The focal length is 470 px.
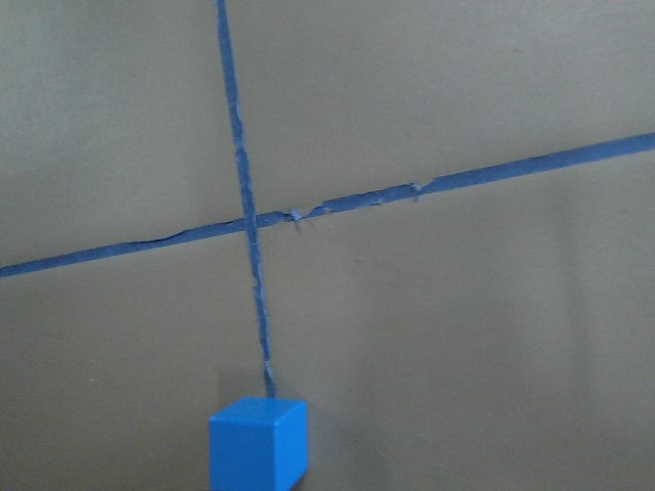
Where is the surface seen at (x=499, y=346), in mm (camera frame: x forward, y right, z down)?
(300, 109, 65)

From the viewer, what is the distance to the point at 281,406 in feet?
1.070

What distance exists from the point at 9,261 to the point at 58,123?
13.6 cm

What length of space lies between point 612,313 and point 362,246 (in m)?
0.158

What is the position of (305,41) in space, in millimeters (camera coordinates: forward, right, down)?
(349, -17, -149)

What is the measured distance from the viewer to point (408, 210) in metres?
0.321

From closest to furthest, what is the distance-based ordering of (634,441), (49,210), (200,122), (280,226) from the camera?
(634,441) < (280,226) < (200,122) < (49,210)

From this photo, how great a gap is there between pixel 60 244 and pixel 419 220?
1.025ft

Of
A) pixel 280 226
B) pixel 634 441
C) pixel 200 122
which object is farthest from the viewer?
pixel 200 122

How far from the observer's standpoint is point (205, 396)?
0.367 metres

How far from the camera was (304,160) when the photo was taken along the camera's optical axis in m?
0.346

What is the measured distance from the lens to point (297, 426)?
0.324 metres

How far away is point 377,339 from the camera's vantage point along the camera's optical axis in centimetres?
32.5

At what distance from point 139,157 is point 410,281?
0.803 feet

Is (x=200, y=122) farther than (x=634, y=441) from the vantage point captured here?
Yes

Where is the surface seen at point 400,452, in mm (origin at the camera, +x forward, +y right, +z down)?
(318, 48, 140)

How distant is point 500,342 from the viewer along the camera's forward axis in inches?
11.82

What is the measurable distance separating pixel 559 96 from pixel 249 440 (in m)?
0.289

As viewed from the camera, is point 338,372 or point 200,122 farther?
point 200,122

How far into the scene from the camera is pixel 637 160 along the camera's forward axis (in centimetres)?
28.0

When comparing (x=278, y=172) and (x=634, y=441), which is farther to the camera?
(x=278, y=172)

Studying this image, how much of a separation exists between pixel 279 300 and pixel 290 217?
0.062 m

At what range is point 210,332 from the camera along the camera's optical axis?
1.203 ft
